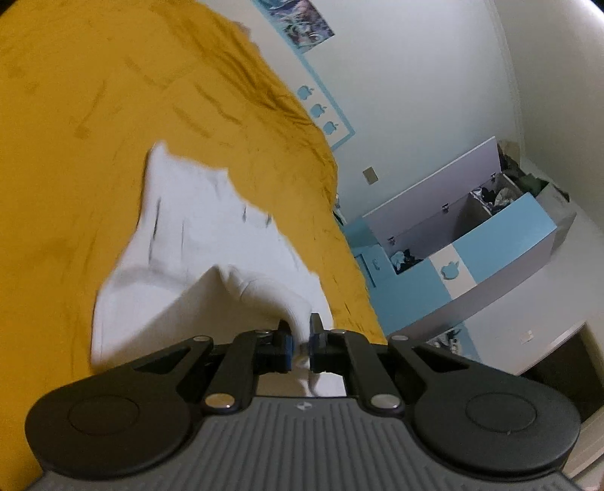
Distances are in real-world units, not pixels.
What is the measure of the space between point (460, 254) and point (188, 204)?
2.053 meters

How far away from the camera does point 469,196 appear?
2.268 metres

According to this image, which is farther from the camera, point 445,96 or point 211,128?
point 445,96

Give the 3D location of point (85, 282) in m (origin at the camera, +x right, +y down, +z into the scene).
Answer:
(-0.188, 0.025, 0.189)

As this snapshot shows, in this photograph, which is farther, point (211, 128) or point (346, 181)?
point (346, 181)

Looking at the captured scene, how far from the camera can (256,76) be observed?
137.8 centimetres

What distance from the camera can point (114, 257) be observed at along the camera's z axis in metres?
0.239

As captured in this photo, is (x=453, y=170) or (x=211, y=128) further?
(x=453, y=170)

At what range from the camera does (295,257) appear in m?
0.716

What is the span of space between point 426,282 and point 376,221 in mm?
666

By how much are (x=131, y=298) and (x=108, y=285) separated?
0.027 metres

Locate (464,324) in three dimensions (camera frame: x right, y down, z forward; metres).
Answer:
(1.439, 0.640, 2.214)

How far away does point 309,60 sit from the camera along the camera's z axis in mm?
1715

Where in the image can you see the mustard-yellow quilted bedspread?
[76,113]

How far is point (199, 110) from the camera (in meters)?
0.700

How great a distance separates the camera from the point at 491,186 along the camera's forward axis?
7.163 feet

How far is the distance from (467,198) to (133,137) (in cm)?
265.3

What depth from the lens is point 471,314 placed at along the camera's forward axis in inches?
85.52

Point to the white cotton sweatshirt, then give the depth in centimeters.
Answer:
(181, 242), 35.9 centimeters
